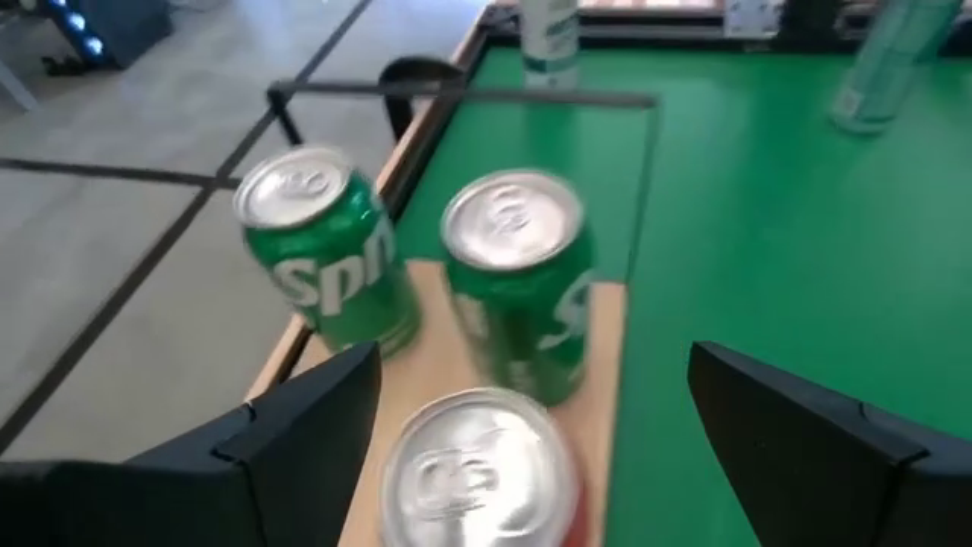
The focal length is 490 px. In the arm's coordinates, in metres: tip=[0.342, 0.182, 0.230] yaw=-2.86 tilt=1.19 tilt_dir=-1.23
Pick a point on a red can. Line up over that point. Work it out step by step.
Red can: pixel (479, 474)
Going straight down, the gripper lands at: (549, 456)
Gap right in the image ≈ -0.020 m
Gap up in the image ≈ -0.005 m
Image right, in the arm's axes = (cos(yaw), sin(yaw)) = (cos(-2.86), sin(-2.86)) = (-0.961, -0.278)
Image up, in the arm's axes = (-sin(yaw), cos(yaw)) = (0.278, -0.961)
Move = gap right × image right + gap up × image up = -0.020 × (-0.961, -0.278) + (-0.005) × (0.278, -0.961) = (0.018, 0.010) m
New position = tip + move = (0.342, 0.182) + (0.018, 0.010) = (0.360, 0.192) m
Distance to move = √(0.018² + 0.010²) = 0.021 m
Lined up to begin with (within 0.02 m)? 0.021 ≥ 0.02, so no
